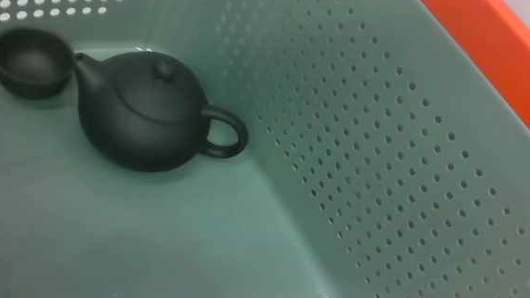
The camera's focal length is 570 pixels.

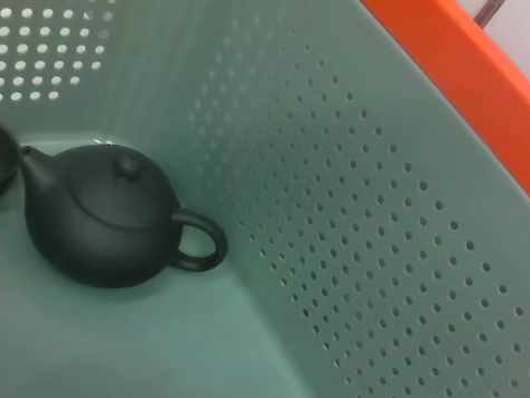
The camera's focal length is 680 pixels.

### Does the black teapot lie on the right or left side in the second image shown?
Left.

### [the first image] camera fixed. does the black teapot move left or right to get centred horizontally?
Right.

